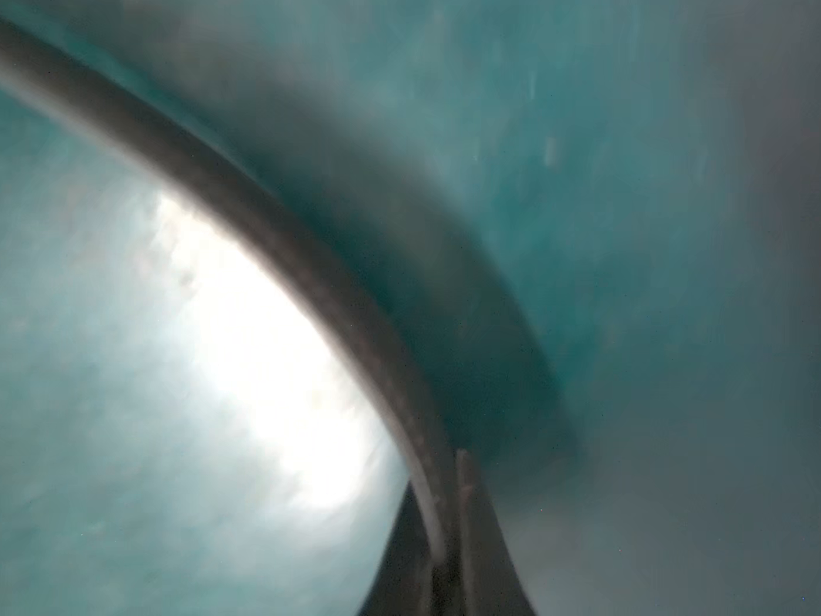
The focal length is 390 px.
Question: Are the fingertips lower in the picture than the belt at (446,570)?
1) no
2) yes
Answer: 1

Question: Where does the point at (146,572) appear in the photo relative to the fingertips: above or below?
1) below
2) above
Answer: 1

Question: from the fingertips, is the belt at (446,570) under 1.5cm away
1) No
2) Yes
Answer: 1

